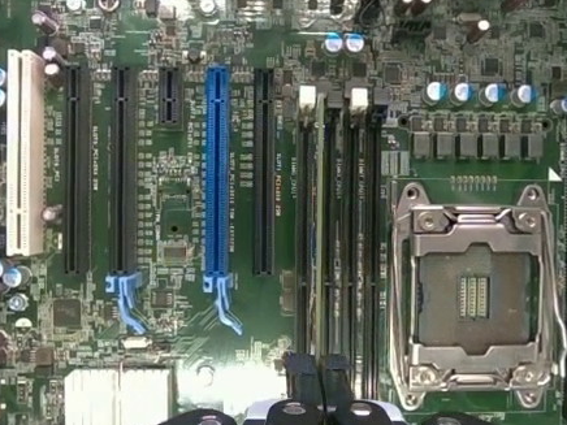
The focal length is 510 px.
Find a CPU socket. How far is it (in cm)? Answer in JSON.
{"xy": [474, 300], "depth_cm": 23.2}
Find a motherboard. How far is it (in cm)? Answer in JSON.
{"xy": [402, 178], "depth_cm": 23.3}
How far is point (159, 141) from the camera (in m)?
0.228
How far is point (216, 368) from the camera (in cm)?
23.0
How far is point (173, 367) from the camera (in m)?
0.229
